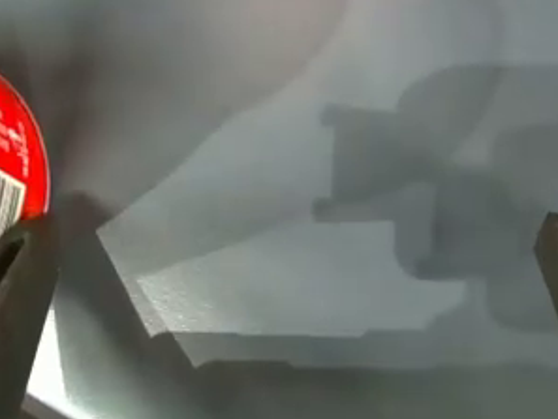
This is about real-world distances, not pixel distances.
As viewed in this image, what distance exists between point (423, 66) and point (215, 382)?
0.279 ft

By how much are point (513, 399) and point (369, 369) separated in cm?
3.1

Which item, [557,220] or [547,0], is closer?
[557,220]

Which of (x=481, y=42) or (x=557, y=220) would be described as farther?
(x=481, y=42)

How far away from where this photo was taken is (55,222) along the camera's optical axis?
0.128 m

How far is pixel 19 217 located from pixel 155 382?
4.4cm

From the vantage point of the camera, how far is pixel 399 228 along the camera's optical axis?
0.137 metres

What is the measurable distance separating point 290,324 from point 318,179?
33mm

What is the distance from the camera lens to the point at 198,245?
5.30 inches

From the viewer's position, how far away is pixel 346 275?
0.441 ft

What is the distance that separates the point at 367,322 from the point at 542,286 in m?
0.039

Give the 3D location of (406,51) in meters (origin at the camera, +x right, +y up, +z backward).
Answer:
(0.029, 0.036, -0.147)

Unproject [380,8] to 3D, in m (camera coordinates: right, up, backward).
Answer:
(0.024, 0.046, -0.149)

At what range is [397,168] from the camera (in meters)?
0.140

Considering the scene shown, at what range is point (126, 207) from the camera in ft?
0.446

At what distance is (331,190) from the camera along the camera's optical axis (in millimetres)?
139

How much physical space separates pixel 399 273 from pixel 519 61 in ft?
0.187

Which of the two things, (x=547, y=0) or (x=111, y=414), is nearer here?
(x=111, y=414)

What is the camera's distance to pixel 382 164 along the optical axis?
0.140m

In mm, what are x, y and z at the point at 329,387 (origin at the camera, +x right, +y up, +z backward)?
(11, -38, -129)

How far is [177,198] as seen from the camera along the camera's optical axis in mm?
137
